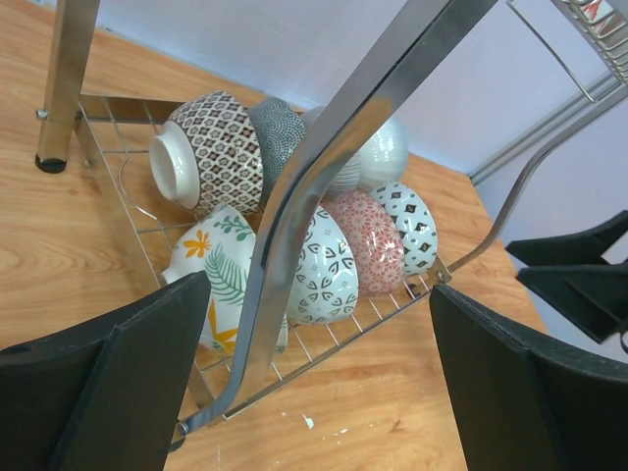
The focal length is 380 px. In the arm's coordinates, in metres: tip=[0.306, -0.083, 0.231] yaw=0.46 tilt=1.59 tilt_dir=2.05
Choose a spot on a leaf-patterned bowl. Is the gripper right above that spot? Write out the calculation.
Leaf-patterned bowl: pixel (324, 294)
Going straight down, the gripper lands at: (277, 321)
Error right in the picture ~ 0.073 m
Error up in the picture ~ 0.082 m
Picture right, in the arm's axes = (cos(yaw), sin(yaw)) = (cos(0.46), sin(0.46)) = (0.896, 0.444)
Picture up, in the arm's axes = (-sin(yaw), cos(yaw)) = (-0.444, 0.896)
Move = error right * picture right + error up * picture up = 0.073 * (0.896, 0.444) + 0.082 * (-0.444, 0.896) = (0.029, 0.106) m
Goal = tip + move = (0.306, -0.083) + (0.029, 0.106) = (0.335, 0.023) m
Distance to move = sqrt(0.029**2 + 0.106**2) = 0.110 m
Lined up (within 0.02 m)? 0.110 >= 0.02, so no
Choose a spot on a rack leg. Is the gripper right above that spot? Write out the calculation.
Rack leg: pixel (75, 19)
Going straight down, the gripper lands at: (277, 321)
Error right in the picture ~ -0.154 m
Error up in the picture ~ 0.177 m
Picture right, in the arm's axes = (cos(yaw), sin(yaw)) = (cos(0.46), sin(0.46)) = (0.896, 0.444)
Picture up, in the arm's axes = (-sin(yaw), cos(yaw)) = (-0.444, 0.896)
Move = error right * picture right + error up * picture up = -0.154 * (0.896, 0.444) + 0.177 * (-0.444, 0.896) = (-0.217, 0.090) m
Goal = tip + move = (0.306, -0.083) + (-0.217, 0.090) = (0.089, 0.007) m
Distance to move = sqrt((-0.217)**2 + 0.090**2) = 0.235 m
Lined up (within 0.02 m)? 0.235 >= 0.02, so no
